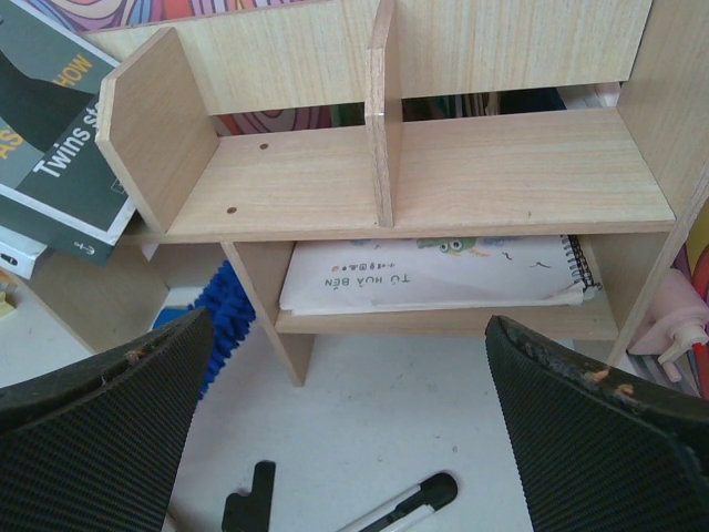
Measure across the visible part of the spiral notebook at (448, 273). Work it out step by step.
Real size ≈ 28.9 cm
Opposite edges: (286, 279), (587, 269)
Size in the image = √((587 - 286)² + (279 - 269)²) = 301 px
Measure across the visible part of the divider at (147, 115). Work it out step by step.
Real size ≈ 11.5 cm
Opposite edges: (126, 60), (182, 206)
Size in the image = √((182 - 126)² + (206 - 60)²) = 156 px
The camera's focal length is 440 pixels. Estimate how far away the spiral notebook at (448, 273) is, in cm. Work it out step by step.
Distance from the camera = focal length · real size / size in the image = 440 · 28.9 / 301 = 42.2 cm
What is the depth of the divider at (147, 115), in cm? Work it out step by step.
Distance from the camera = focal length · real size / size in the image = 440 · 11.5 / 156 = 32.4 cm
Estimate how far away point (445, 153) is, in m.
0.365
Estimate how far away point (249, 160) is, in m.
0.410
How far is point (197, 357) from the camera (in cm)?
13.7
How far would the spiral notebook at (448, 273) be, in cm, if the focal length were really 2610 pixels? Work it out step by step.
Distance from the camera = focal length · real size / size in the image = 2610 · 28.9 / 301 = 250.6 cm
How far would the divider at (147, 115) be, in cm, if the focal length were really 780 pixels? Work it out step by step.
Distance from the camera = focal length · real size / size in the image = 780 · 11.5 / 156 = 57.5 cm
